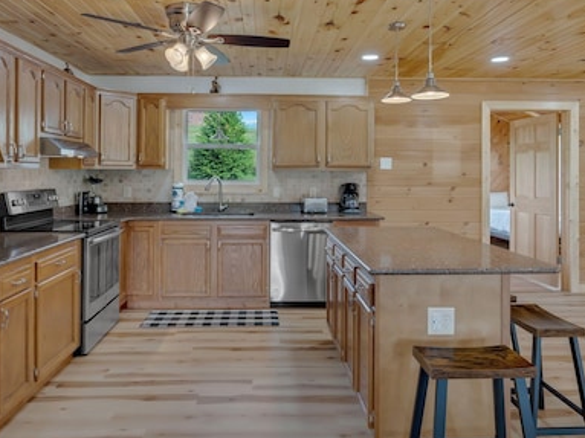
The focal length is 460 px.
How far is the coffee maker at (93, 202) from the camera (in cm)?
480.1
